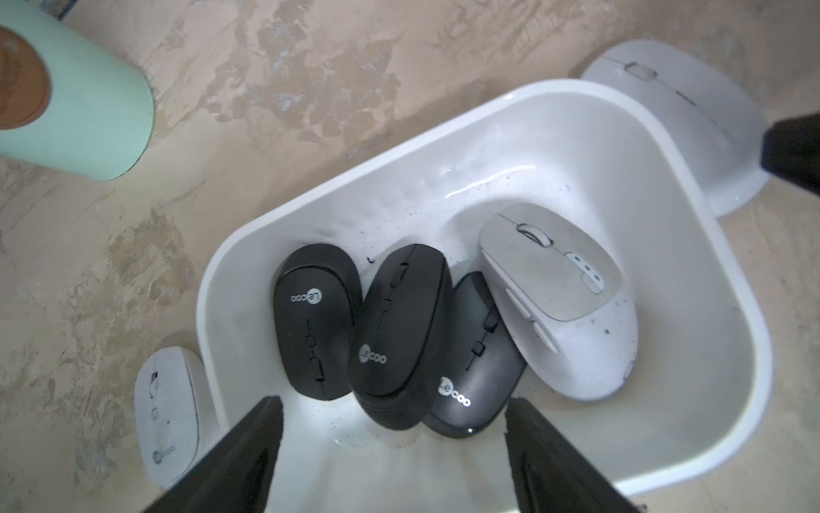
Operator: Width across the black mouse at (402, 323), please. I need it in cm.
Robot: About 5.2 cm
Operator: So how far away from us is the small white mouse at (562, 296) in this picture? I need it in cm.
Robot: About 13.7 cm
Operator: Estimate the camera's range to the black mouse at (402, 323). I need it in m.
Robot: About 0.155 m
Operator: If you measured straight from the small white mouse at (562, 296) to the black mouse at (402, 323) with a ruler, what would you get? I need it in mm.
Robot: About 80 mm
